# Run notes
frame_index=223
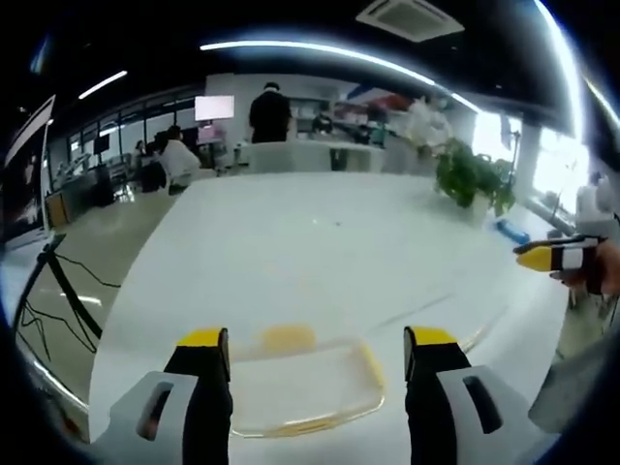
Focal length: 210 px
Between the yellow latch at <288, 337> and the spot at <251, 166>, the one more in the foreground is the yellow latch at <288, 337>.
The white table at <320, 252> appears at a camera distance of 434 mm.
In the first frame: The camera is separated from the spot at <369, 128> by 4275 mm.
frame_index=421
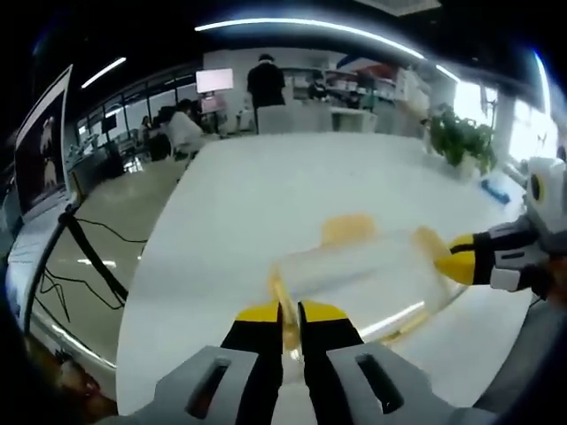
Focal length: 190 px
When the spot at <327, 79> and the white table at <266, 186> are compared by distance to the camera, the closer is the white table at <266, 186>.
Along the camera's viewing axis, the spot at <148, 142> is 3085 mm out.
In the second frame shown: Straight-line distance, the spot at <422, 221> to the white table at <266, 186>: 396 mm.
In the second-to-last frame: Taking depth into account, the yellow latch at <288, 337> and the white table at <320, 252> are 216 mm apart.
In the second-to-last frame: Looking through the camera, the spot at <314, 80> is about 3766 mm away.
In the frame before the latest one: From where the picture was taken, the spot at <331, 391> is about 181 mm away.
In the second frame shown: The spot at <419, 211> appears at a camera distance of 372 mm.
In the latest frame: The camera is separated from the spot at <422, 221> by 340 mm.
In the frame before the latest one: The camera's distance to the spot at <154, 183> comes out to 2987 mm.
